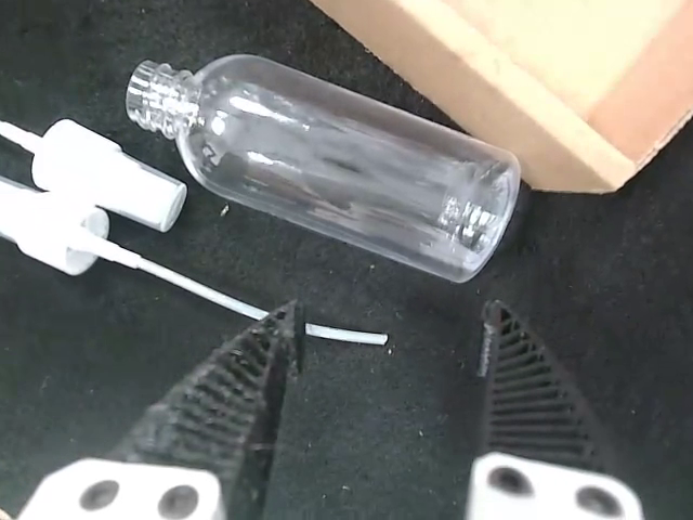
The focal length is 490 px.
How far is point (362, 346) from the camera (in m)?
0.173
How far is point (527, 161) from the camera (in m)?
0.144
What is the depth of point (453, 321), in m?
0.172
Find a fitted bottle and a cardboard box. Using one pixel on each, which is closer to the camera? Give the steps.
Fitted bottle: at (295, 146), depth: about 13.3 cm
Cardboard box: at (578, 86), depth: about 16.0 cm
Compare the depths: 13.3 < 16.0
Closer to the camera: fitted bottle
